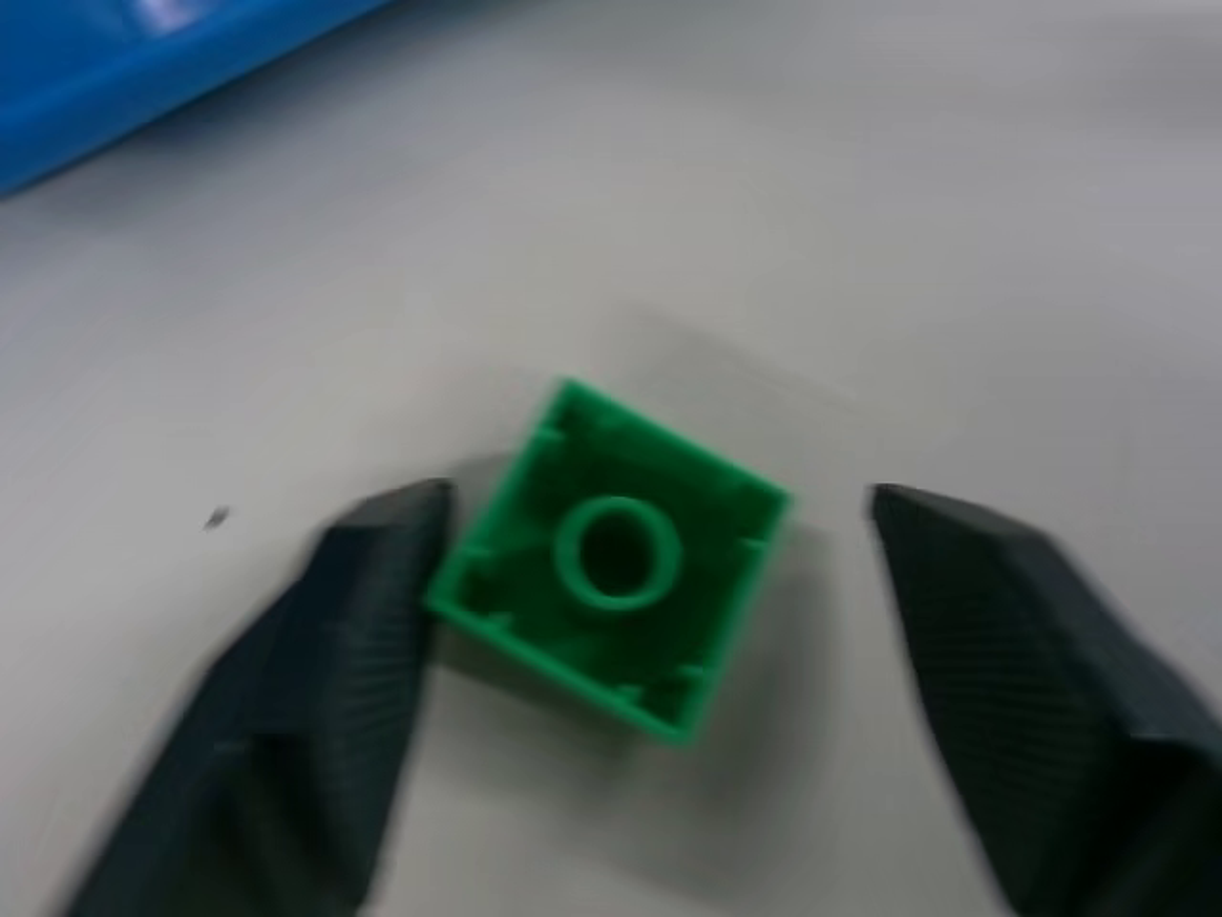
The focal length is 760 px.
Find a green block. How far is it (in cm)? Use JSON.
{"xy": [634, 516], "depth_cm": 9.1}
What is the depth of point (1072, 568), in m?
0.07
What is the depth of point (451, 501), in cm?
10.0
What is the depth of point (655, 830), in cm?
9.2
